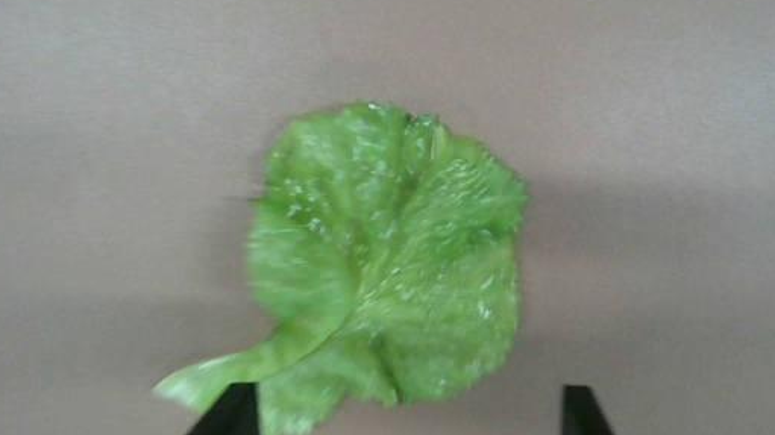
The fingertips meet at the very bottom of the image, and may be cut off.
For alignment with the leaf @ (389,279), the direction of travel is left.
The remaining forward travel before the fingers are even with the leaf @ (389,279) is 8.1 cm.
